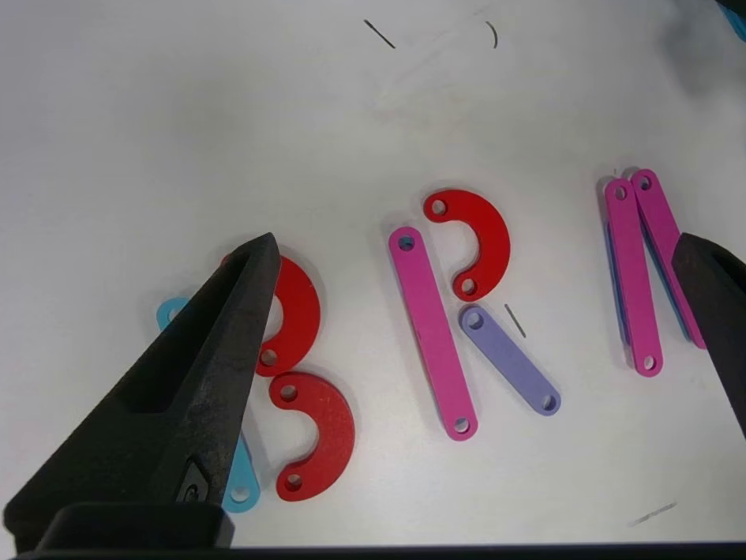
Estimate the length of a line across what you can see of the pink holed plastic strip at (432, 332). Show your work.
Real size ≈ 13.2 cm
Opposite edges: (401, 228), (465, 438)
Size in pixels = sqrt((465 - 401)^2 + (438 - 228)^2) = 220 px
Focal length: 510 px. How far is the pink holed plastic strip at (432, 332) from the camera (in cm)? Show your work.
Distance from the camera = focal length * real size / size in pixels = 510 * 13.2 / 220 = 30.6 cm
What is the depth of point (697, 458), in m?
0.353
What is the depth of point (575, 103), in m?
0.332
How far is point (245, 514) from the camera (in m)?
0.282
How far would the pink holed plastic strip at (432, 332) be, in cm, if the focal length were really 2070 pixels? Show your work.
Distance from the camera = focal length * real size / size in pixels = 2070 * 13.2 / 220 = 124.2 cm
